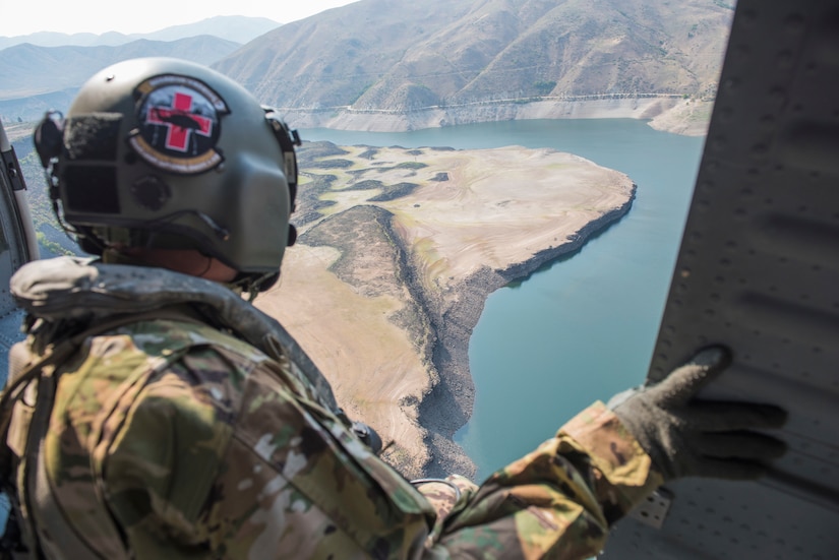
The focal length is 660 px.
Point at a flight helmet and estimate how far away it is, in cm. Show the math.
Position in the image: (174, 166)
Opposite edges: (42, 123), (292, 206)
Span in the image = sqrt((292 - 42)**2 + (206 - 123)**2) = 263 px
Actual span ~ 27.6 cm
Depth = focal length * actual span / span in the image = 660 * 27.6 / 263 = 69.3 cm
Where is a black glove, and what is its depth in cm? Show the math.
Position in the image: (699, 424)
Opposite edges: (615, 395), (784, 450)
Span in the image = sqrt((784 - 615)**2 + (450 - 395)**2) = 178 px
Actual span ~ 19.2 cm
Depth = focal length * actual span / span in the image = 660 * 19.2 / 178 = 71.2 cm
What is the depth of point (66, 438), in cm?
62.3
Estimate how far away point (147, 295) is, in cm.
64.4
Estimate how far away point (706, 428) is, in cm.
71.1
